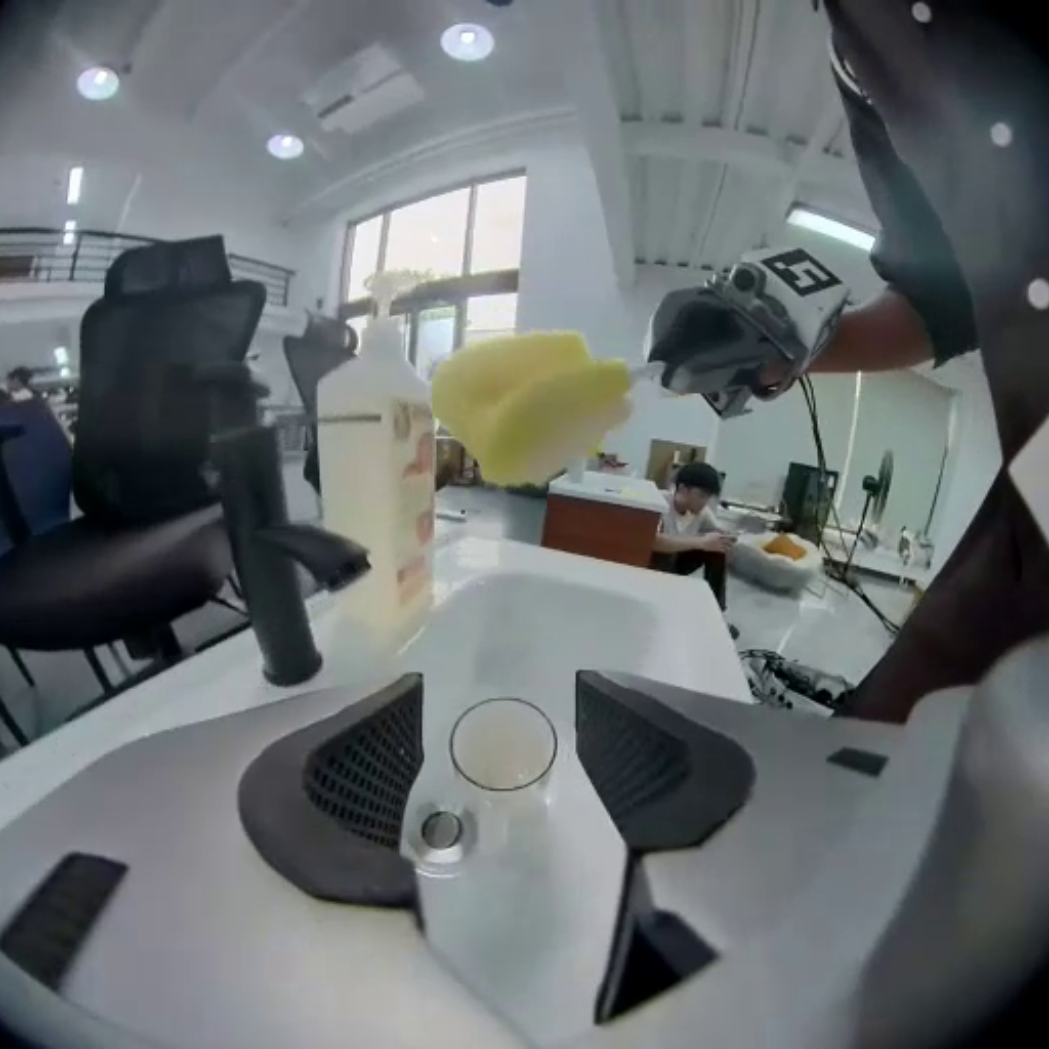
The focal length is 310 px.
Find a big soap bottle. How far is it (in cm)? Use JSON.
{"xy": [378, 416], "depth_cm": 21.2}
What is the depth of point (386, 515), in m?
0.23
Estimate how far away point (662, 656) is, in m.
0.27
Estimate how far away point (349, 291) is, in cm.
430.8
